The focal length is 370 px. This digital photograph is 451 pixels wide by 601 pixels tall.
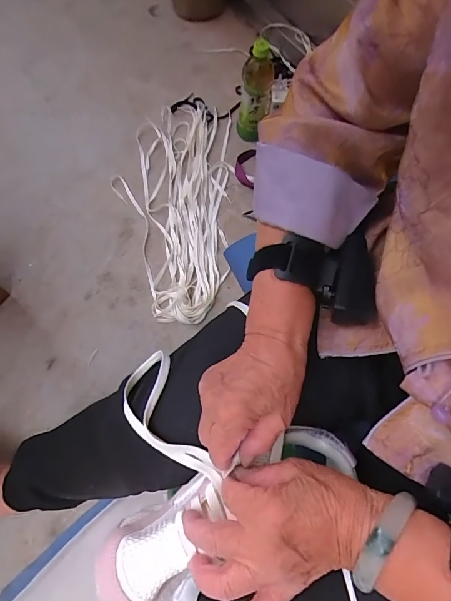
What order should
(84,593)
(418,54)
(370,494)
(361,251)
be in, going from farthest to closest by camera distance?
(84,593), (361,251), (370,494), (418,54)

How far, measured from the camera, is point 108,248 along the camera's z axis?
0.800 metres

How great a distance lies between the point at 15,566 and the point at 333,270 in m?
0.685

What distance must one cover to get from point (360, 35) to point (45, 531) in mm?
765

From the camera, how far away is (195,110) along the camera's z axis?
959 mm

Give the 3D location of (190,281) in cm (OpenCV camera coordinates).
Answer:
(-7.2, -4.0, 76.3)

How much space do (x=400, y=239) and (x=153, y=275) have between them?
587mm

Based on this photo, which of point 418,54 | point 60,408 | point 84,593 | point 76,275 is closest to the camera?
point 418,54

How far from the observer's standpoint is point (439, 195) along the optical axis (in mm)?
209

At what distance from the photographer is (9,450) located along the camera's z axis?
2.157 feet

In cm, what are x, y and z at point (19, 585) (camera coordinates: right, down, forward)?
(-32.2, 44.5, 57.3)

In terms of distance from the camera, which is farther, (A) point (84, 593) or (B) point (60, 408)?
(B) point (60, 408)

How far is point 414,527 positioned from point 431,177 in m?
0.210

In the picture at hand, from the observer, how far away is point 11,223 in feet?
2.695

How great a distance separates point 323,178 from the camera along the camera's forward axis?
271 millimetres

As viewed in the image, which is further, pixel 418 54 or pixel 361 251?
pixel 361 251

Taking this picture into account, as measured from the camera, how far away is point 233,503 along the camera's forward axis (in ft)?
0.848

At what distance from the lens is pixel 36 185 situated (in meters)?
1.021

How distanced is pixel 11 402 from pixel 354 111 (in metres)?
0.727

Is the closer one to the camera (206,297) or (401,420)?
(401,420)

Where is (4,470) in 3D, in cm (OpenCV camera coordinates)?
(-32.7, 25.1, 54.1)

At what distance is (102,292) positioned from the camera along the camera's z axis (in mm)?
757

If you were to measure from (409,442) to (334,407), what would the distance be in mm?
78
